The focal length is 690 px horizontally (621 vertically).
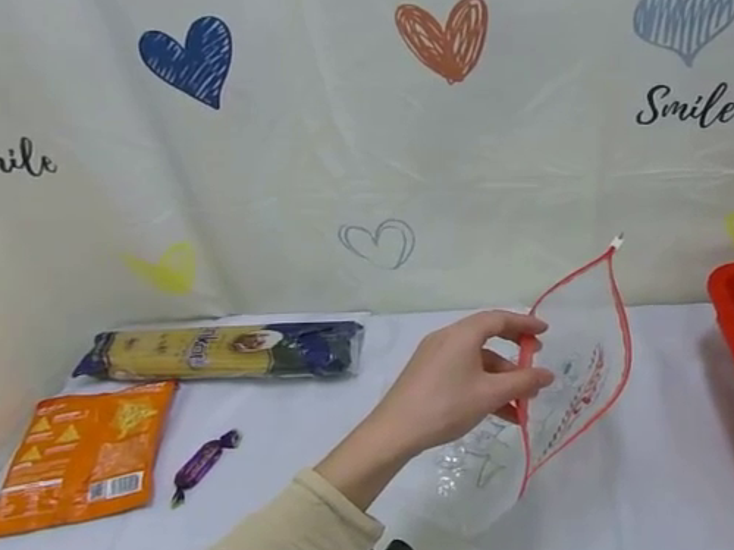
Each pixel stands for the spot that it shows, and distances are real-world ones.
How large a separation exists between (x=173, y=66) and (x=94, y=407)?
0.368 metres

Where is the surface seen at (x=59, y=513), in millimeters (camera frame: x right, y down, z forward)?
(-249, 220, 665)

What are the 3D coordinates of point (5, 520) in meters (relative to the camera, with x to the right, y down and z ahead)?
(-0.293, 0.226, 0.672)

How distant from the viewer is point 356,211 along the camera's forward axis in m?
0.709

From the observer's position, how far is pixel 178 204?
718mm

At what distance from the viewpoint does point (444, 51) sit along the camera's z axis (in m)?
0.555

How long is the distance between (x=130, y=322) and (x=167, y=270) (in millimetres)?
95

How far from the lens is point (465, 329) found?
1.461ft

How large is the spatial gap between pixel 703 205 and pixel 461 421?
0.369m

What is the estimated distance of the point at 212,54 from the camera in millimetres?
597

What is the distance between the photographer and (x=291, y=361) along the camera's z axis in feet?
2.356

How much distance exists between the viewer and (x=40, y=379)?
792mm

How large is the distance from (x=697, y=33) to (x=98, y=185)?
0.549 metres

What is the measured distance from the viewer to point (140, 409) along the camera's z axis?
0.718m

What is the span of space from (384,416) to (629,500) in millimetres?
260

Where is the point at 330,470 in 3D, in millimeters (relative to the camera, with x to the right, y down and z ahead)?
(-18, 121, 407)

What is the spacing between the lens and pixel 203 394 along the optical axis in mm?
742
